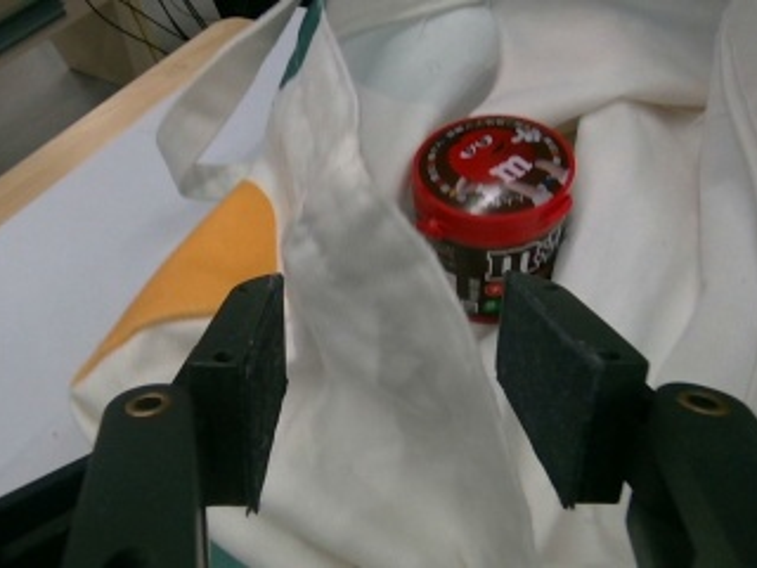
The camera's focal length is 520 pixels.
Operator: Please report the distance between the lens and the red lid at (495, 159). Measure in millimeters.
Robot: 206 mm
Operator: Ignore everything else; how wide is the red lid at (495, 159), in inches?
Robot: 2.4 in
